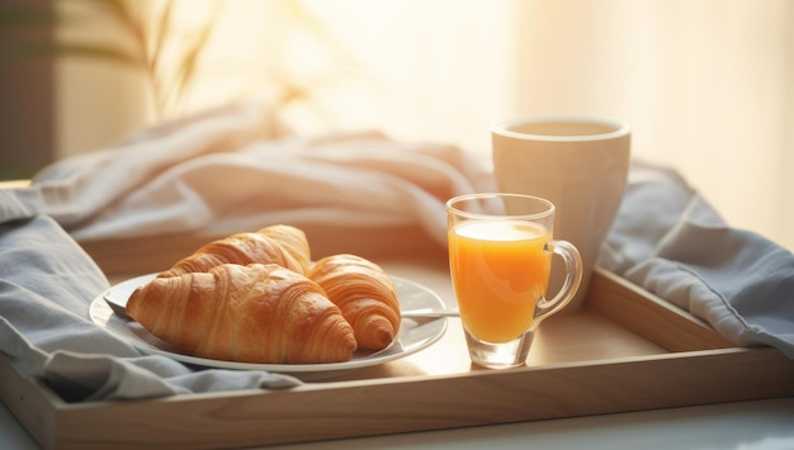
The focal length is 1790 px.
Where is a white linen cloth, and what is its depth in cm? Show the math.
Position in the image: (253, 181)
Opposite edges: (36, 185), (488, 178)
Size in pixels = √((488 - 36)² + (185 - 178)²) = 452 px
Actual size ≈ 34.2 cm
Distance = focal length · actual size / size in pixels = 1790 · 34.2 / 452 = 135.4 cm
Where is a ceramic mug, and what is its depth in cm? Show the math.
Position in the image: (567, 174)
Opposite edges: (534, 115), (598, 255)
Size in pixels = √((598 - 534)² + (255 - 115)²) = 154 px
Actual size ≈ 9.9 cm
Distance = focal length · actual size / size in pixels = 1790 · 9.9 / 154 = 115.1 cm
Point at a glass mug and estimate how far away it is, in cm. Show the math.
Position in the image: (505, 271)
Opposite edges: (504, 194), (507, 366)
Size in pixels = √((507 - 504)² + (366 - 194)²) = 172 px
Actual size ≈ 9.9 cm
Distance = focal length · actual size / size in pixels = 1790 · 9.9 / 172 = 103.0 cm
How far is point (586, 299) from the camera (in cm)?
121.1
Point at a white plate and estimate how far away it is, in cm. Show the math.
Position in the image: (396, 350)
Opposite edges: (91, 320), (442, 335)
Size in pixels = √((442 - 91)² + (335 - 320)²) = 351 px
Actual size ≈ 20.6 cm
Distance = focal length · actual size / size in pixels = 1790 · 20.6 / 351 = 105.1 cm
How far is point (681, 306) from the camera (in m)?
1.13
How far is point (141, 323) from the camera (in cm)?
102.0
